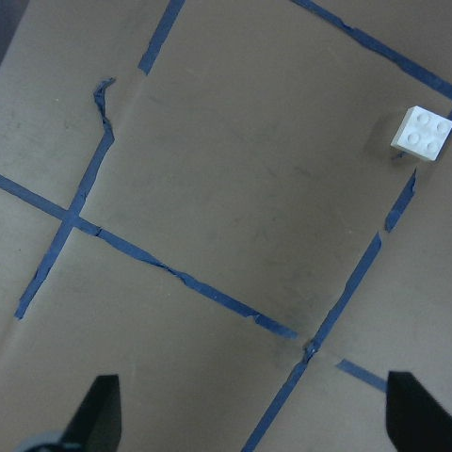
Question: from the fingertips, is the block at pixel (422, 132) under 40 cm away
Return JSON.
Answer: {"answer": true}

